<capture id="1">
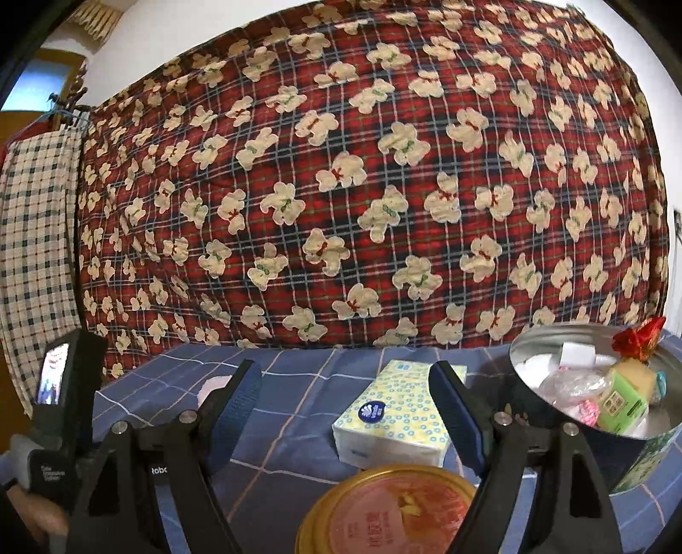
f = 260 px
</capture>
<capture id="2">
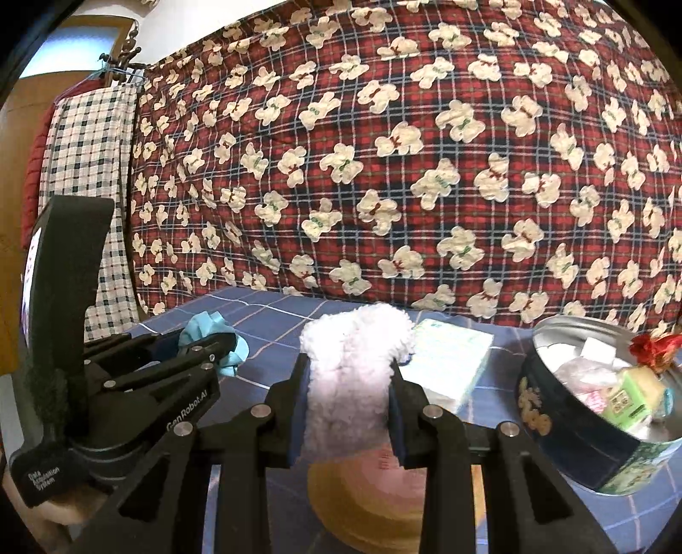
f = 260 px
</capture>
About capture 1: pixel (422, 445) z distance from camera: 16 cm
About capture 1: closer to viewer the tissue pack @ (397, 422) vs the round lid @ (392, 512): the round lid
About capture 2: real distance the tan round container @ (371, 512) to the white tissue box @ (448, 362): 15 cm
